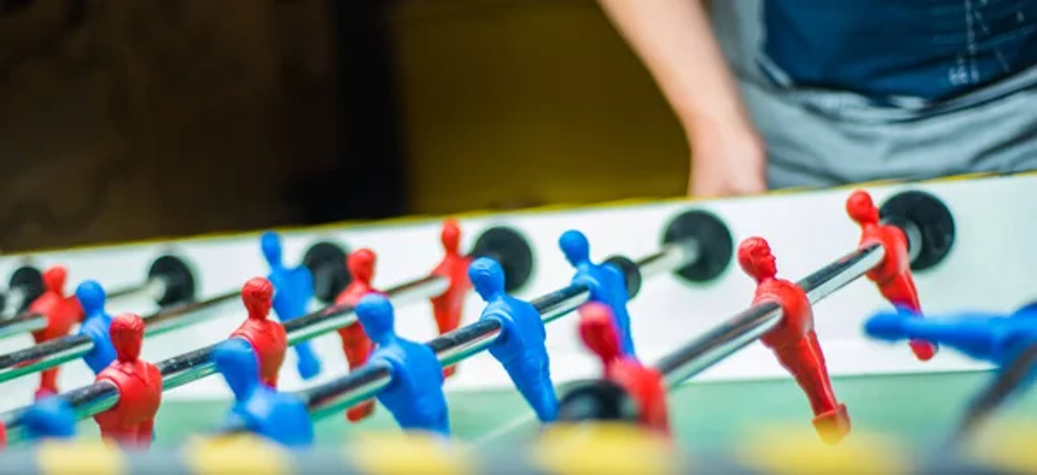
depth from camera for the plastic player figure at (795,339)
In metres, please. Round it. About 0.98 metres.
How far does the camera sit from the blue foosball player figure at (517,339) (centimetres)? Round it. About 97 centimetres.
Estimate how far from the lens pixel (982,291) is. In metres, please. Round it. About 1.23 metres.
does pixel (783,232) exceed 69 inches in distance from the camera Nope.
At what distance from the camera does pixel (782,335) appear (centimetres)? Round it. About 98 centimetres.
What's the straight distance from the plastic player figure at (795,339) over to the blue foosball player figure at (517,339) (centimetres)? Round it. About 15 centimetres.
